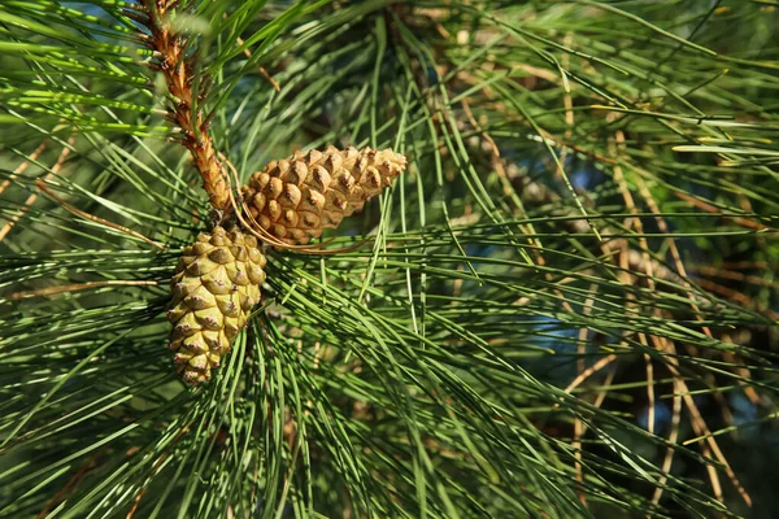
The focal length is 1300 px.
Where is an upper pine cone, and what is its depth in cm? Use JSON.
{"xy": [317, 190], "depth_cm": 63.0}
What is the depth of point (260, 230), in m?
0.638
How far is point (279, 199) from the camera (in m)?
0.633
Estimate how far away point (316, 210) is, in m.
0.631
